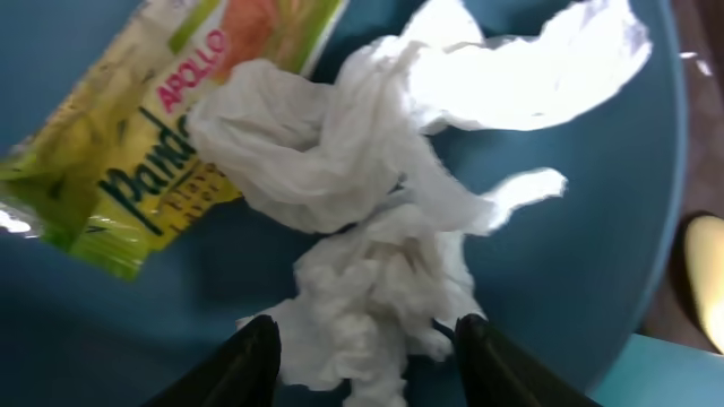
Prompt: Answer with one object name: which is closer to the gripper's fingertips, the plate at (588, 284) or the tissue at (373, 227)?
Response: the tissue

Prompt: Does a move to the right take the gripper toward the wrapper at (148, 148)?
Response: no

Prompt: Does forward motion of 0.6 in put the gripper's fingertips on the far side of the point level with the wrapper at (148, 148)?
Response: no

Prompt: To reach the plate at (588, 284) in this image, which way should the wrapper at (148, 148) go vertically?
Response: down

